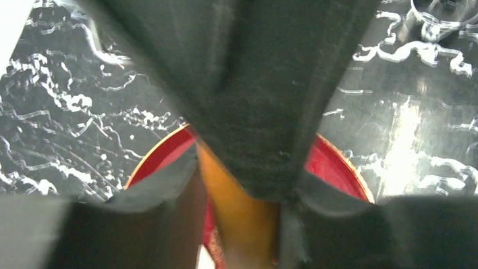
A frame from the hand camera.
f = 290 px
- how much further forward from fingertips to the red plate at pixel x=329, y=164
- That'd be 7.7 centimetres.
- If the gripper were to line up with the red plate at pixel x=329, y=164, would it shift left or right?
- Right for the red plate at pixel x=329, y=164.
